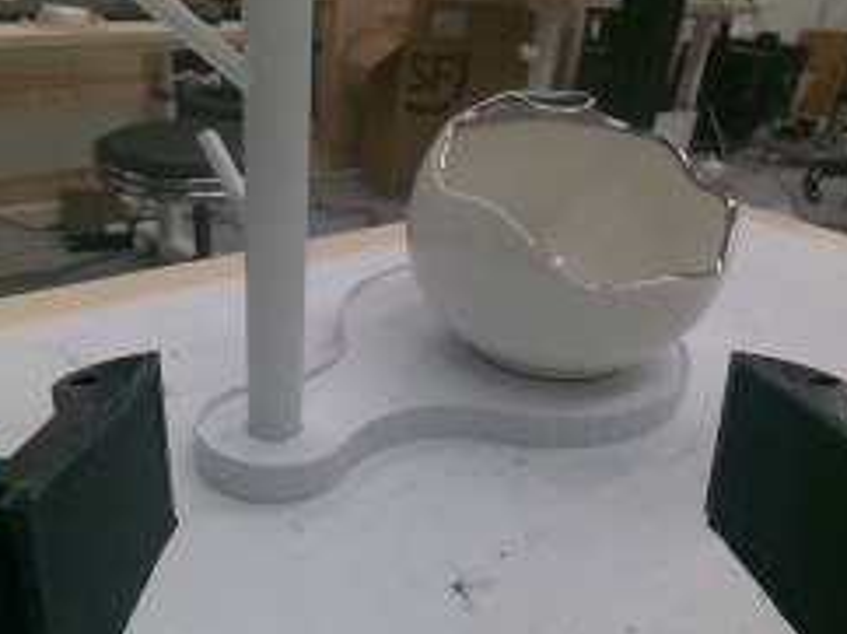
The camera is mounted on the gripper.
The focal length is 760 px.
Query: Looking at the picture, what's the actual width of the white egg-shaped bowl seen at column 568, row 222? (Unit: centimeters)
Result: I'd say 12.7 cm.
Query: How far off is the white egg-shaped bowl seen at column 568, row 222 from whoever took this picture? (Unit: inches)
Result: 14.7 in.
